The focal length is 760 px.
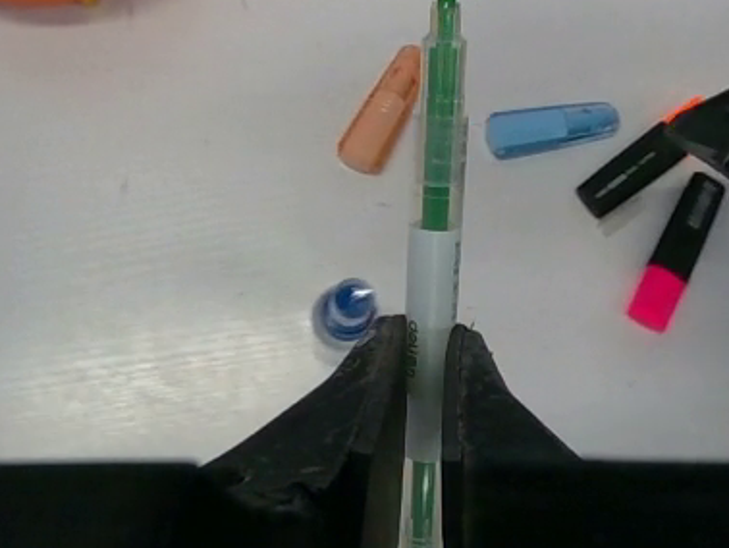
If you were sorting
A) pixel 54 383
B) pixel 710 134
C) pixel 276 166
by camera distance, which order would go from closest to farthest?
1. pixel 710 134
2. pixel 54 383
3. pixel 276 166

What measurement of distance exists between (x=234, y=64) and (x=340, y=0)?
0.250 feet

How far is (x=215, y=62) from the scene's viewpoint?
45.0 centimetres

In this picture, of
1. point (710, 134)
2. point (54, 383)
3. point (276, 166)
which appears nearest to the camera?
point (710, 134)

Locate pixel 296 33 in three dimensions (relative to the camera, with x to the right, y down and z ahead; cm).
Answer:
(-4.0, -14.3, 45.6)

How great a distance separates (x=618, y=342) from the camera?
1.423 feet

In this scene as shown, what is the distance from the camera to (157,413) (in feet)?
1.349

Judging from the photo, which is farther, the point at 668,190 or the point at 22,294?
the point at 668,190

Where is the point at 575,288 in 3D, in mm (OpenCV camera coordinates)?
(125, 9, 438)

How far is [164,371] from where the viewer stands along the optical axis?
0.415m

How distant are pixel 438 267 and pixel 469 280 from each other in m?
0.303

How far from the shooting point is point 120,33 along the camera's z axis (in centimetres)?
44.9

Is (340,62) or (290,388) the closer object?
(290,388)

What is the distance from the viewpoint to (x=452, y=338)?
0.437ft

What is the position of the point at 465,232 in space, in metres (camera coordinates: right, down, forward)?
(0.060, -0.024, 0.440)

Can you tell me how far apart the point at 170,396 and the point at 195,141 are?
0.141 metres

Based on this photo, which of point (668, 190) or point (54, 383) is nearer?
point (54, 383)

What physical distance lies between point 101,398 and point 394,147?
0.209m

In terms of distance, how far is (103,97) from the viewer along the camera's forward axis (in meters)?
0.442

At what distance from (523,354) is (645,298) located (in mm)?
79

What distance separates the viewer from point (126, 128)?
0.439m

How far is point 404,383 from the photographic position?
120mm

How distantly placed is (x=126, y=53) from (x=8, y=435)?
21.5cm
